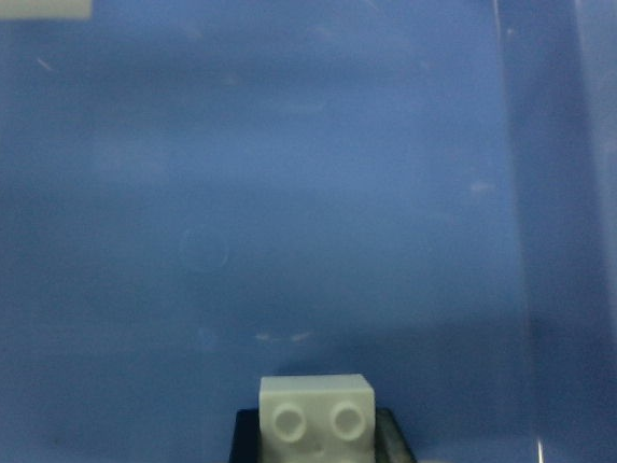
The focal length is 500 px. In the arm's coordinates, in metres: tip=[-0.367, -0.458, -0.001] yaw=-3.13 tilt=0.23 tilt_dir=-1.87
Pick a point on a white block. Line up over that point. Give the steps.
White block: at (317, 417)
Spot straight below the gripper: (313, 439)
Error right in the picture ≈ -0.003 m
Error up in the picture ≈ 0.012 m
Picture right, in the arm's axes = (cos(yaw), sin(yaw)) = (cos(-3.13), sin(-3.13)) = (-1.000, -0.012)
Picture up, in the arm's axes = (-sin(yaw), cos(yaw)) = (0.012, -1.000)
Move = error right * picture right + error up * picture up = -0.003 * (-1.000, -0.012) + 0.012 * (0.012, -1.000) = (0.003, -0.012) m
Goal = tip + move = (-0.367, -0.458) + (0.003, -0.012) = (-0.364, -0.470) m
Length of the move = sqrt(0.003^2 + (-0.012)^2) = 0.012 m
Lined up already (within 0.02 m)? 0.012 < 0.02, so yes
